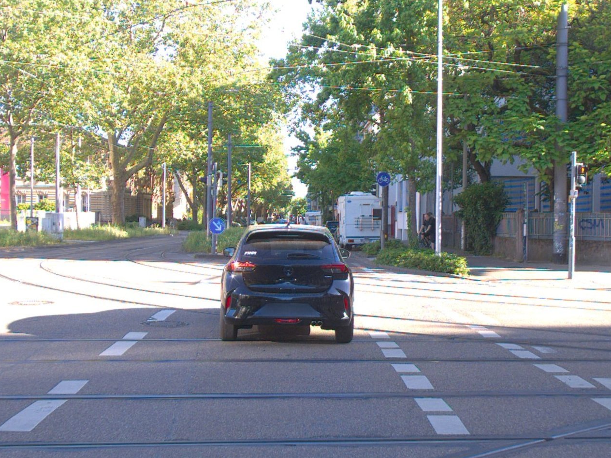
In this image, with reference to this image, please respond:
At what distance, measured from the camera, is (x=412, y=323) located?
1166 cm

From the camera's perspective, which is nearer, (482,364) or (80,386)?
(80,386)

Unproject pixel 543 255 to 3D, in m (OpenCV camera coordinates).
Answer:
(8.70, 0.91, 28.47)

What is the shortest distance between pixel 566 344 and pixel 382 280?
31.0ft

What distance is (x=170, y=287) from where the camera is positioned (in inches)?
680

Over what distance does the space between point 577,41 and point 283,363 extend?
22.6m

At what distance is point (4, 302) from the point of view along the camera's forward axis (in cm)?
1445

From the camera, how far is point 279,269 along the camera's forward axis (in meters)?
8.98

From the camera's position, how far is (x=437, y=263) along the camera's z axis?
2425 centimetres

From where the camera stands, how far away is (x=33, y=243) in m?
38.4

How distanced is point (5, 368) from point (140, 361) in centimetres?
140

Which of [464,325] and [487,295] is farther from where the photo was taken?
[487,295]

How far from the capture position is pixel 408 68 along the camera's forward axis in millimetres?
26995

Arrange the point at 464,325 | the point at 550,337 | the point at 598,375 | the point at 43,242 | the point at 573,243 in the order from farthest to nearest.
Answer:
the point at 43,242 → the point at 573,243 → the point at 464,325 → the point at 550,337 → the point at 598,375

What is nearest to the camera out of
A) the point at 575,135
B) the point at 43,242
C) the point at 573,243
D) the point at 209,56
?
the point at 573,243

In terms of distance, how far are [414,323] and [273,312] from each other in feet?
11.0

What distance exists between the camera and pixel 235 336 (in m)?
9.29

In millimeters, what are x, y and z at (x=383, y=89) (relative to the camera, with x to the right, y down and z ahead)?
(2630, -4539, 26462)

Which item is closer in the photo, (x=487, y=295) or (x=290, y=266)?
(x=290, y=266)

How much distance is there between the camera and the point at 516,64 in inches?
1228

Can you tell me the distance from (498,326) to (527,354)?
220 cm

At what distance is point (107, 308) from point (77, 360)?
4.84 meters

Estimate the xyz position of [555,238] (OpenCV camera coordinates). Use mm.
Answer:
(8956, 347, 27928)
